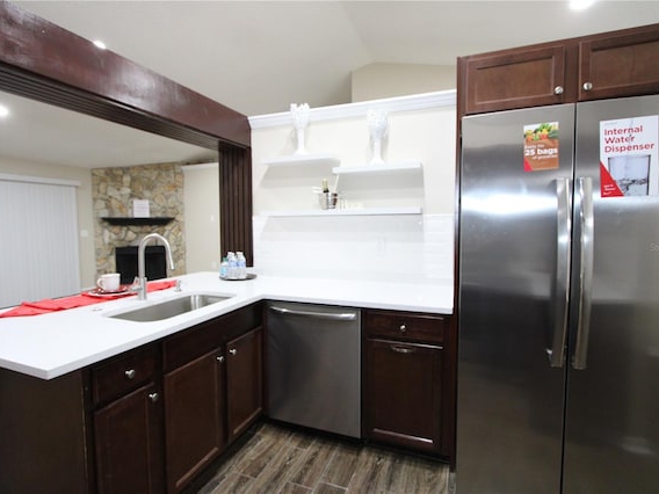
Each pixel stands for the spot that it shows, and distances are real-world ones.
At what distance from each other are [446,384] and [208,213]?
560 cm

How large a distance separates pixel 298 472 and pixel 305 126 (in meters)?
2.40

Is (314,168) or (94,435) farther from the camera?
(314,168)

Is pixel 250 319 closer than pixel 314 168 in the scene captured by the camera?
Yes

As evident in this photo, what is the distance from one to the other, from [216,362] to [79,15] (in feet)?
9.22

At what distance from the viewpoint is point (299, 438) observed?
2128mm

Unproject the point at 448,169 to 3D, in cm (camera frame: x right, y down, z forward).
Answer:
(85, -55, 241)

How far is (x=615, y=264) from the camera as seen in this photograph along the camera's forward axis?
4.65 feet

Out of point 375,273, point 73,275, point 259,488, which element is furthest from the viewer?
point 73,275

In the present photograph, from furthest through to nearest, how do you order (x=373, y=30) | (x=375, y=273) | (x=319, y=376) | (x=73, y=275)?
(x=73, y=275)
(x=373, y=30)
(x=375, y=273)
(x=319, y=376)

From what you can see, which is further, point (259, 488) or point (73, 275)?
point (73, 275)

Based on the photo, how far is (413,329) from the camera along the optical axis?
6.11 feet

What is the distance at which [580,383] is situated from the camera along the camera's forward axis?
1.50 meters

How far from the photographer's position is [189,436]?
61.9 inches

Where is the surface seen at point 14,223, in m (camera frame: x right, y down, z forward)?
(-5.26, -0.40, 5.39)

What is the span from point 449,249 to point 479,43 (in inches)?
92.8

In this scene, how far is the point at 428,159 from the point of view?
2.46 m

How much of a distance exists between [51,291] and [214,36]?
5770 mm

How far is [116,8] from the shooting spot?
2.48 meters

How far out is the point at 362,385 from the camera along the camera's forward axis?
1.96m

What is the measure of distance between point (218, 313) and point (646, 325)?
1906 millimetres

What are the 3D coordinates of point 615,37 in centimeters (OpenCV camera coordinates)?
(122, -90, 146)

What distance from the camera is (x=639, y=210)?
4.55 feet
